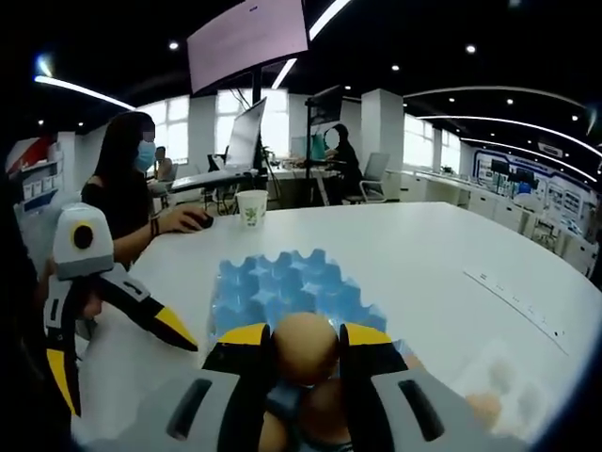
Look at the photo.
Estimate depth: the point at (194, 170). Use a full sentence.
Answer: The camera sees the point at (194, 170) at a depth of 391 centimeters.
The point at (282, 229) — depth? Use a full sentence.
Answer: The distance between the lens and the point at (282, 229) is 45 centimeters.
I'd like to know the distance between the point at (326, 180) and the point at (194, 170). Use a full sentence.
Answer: The actual distance between the point at (326, 180) and the point at (194, 170) is close to 338 centimeters.
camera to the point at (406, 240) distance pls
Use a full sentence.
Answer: Seen from the camera, the point at (406, 240) lies at a depth of 40 centimeters.
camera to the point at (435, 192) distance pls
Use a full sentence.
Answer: The distance from the camera to the point at (435, 192) is 254 centimeters.
